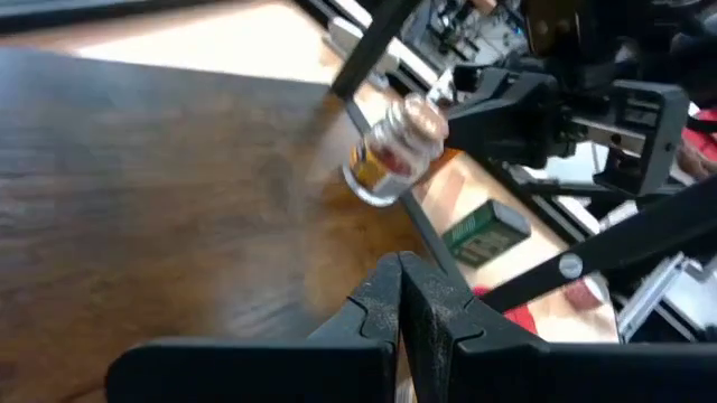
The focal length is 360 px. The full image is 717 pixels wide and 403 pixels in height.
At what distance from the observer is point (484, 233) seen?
1.302 feet

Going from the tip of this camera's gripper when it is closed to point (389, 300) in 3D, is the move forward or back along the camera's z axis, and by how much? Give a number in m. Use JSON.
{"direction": "back", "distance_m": 0.037}

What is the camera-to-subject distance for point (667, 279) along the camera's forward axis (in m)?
0.554

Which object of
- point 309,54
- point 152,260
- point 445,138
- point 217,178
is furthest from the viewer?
point 309,54

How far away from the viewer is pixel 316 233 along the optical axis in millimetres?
192

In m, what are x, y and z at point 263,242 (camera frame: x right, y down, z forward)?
(-0.046, 0.018, 0.172)

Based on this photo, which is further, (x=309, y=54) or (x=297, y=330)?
(x=309, y=54)

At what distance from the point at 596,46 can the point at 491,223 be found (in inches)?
8.14

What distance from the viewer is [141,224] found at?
146mm

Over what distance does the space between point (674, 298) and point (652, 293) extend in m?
0.189

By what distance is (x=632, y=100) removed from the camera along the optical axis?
0.592 ft

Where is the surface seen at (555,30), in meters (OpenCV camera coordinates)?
(0.120, -0.108, 0.223)

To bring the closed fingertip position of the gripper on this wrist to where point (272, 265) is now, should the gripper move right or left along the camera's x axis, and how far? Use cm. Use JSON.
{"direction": "left", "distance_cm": 5.1}

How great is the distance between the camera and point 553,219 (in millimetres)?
617

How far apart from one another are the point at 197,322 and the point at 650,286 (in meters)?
0.672

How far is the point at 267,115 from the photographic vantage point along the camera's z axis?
22.5 cm

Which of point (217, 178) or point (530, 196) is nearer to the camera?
point (217, 178)

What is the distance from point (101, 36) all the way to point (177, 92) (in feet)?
0.721

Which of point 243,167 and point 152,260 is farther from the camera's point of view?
point 243,167

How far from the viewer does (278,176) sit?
0.201m

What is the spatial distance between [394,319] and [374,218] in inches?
6.22

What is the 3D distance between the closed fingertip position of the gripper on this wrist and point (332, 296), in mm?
73

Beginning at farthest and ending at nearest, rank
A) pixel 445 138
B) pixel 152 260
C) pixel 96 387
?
pixel 445 138, pixel 152 260, pixel 96 387

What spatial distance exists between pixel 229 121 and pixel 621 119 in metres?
0.211

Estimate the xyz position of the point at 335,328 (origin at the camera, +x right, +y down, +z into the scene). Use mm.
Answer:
(-4, 21, 62)

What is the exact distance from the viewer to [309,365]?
1.38 inches

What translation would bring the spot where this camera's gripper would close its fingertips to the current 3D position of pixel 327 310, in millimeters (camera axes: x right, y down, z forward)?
(-26, 30, 59)
